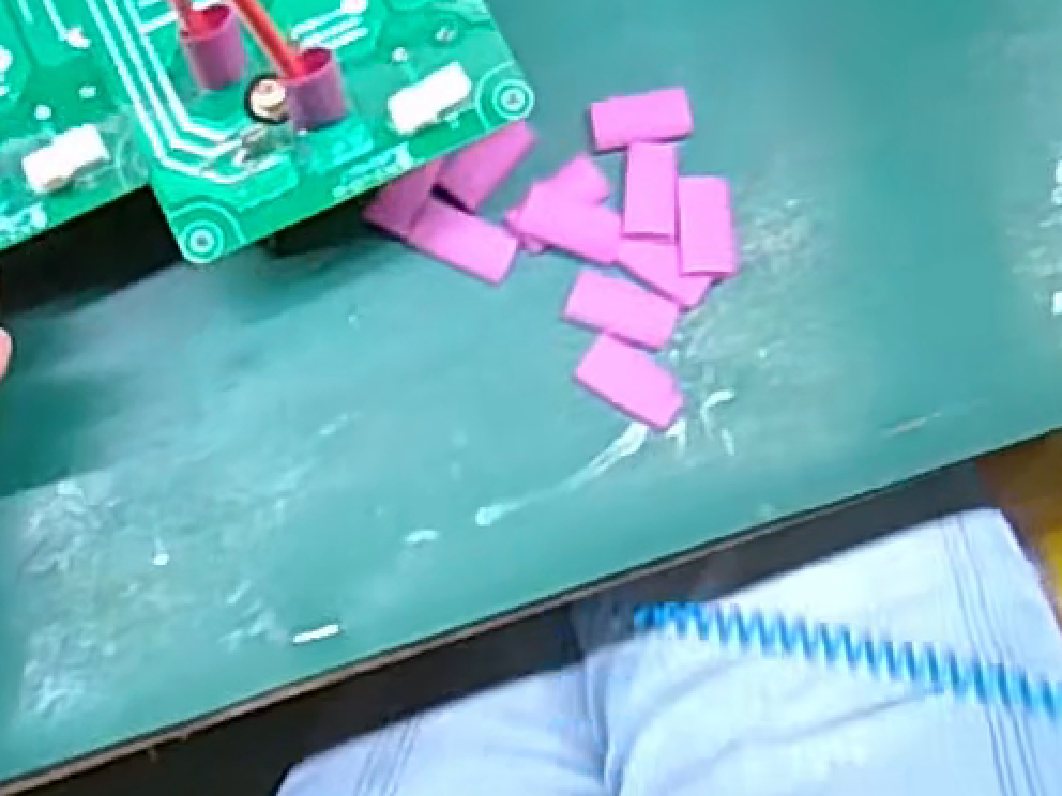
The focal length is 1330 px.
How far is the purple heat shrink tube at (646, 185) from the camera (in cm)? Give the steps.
Edge pixels: (651, 142), (648, 238)
Real span: about 2.3 cm
Apparent span = sqrt((651 - 648)^2 + (238 - 142)^2) = 96 px
Distance = focal length * real span / apparent span = 1330 * 2.3 / 96 = 31.9 cm
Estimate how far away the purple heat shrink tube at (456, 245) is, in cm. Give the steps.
Edge pixels: (414, 219), (514, 262)
Real span: about 2.6 cm
Apparent span = sqrt((514 - 414)^2 + (262 - 219)^2) = 109 px
Distance = focal length * real span / apparent span = 1330 * 2.6 / 109 = 31.7 cm
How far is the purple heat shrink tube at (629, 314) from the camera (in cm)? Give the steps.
Edge pixels: (571, 290), (675, 328)
Real span: about 2.6 cm
Apparent span = sqrt((675 - 571)^2 + (328 - 290)^2) = 111 px
Distance = focal length * real span / apparent span = 1330 * 2.6 / 111 = 31.2 cm
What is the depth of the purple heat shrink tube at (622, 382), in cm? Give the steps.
Edge pixels: (585, 351), (681, 411)
Real span: about 2.7 cm
Apparent span = sqrt((681 - 585)^2 + (411 - 351)^2) = 113 px
Distance = focal length * real span / apparent span = 1330 * 2.7 / 113 = 31.8 cm
